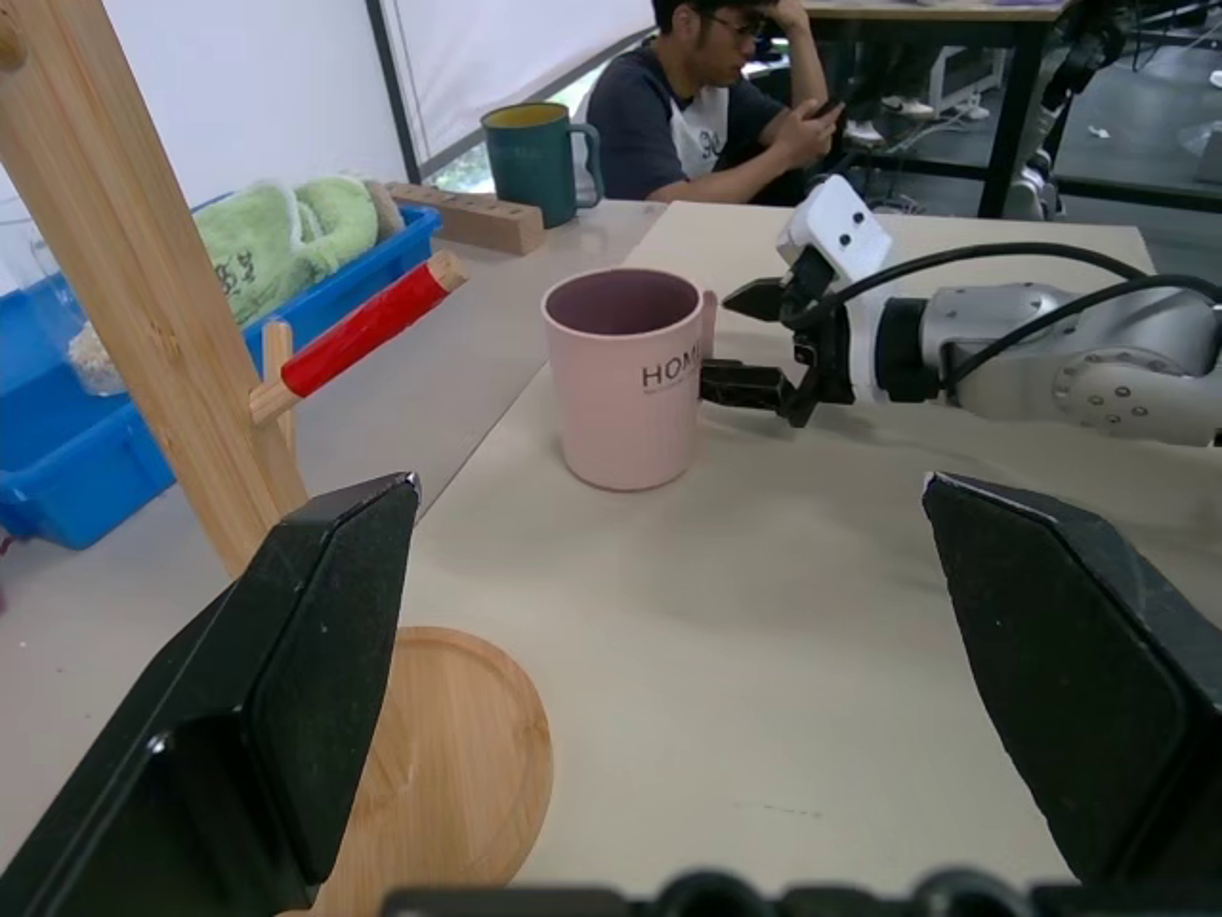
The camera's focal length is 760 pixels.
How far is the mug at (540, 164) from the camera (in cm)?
72.4
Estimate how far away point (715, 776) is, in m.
0.281
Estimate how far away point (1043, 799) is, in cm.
7.5
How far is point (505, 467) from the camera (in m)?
0.439
